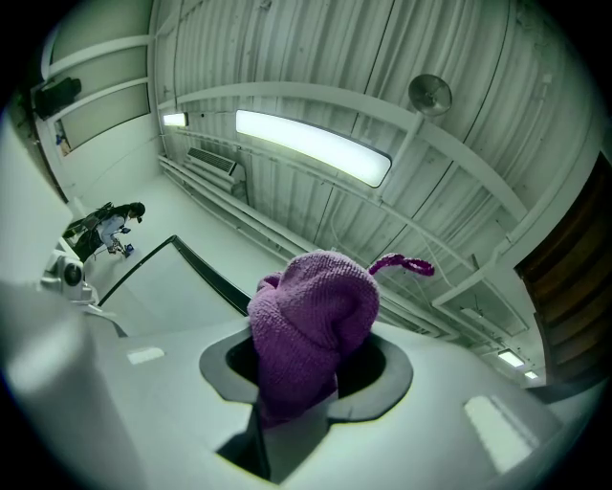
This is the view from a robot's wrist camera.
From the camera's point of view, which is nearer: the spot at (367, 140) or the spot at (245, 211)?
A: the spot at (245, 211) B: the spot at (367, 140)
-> B
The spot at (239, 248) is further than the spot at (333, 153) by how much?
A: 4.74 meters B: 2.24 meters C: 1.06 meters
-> C
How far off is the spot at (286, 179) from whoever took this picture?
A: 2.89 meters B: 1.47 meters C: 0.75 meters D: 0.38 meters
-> B
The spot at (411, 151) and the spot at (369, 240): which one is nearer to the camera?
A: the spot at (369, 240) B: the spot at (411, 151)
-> B
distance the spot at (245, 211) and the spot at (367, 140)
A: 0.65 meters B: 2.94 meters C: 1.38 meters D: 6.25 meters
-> C
